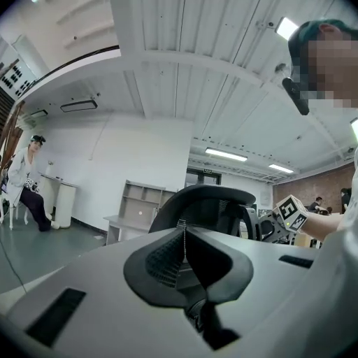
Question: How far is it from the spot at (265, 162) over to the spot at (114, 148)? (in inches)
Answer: I get 166.9in.

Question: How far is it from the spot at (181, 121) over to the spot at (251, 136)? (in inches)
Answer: I get 68.2in.

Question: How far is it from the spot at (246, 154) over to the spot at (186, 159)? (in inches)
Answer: I get 87.0in.

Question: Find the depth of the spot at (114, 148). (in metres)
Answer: Approximately 1.864m.

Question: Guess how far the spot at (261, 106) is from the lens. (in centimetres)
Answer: 135.7cm.

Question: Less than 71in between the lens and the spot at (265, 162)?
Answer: no

